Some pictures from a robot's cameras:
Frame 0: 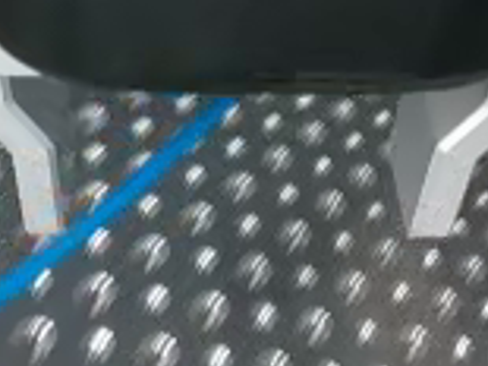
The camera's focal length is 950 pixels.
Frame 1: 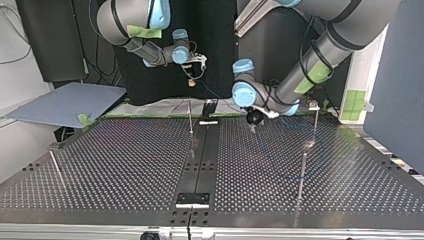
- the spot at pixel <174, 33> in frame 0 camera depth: 9.4 cm
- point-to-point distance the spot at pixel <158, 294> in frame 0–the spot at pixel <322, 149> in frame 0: 8.5 cm
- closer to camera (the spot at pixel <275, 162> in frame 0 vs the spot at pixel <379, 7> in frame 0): The spot at pixel <379, 7> in frame 0
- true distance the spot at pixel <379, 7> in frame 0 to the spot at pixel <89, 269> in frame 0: 14.1 cm
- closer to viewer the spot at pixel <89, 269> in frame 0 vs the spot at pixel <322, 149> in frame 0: The spot at pixel <89, 269> in frame 0
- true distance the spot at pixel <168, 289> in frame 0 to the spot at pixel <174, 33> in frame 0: 13.8 cm
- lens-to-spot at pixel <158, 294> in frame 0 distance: 22.3 cm
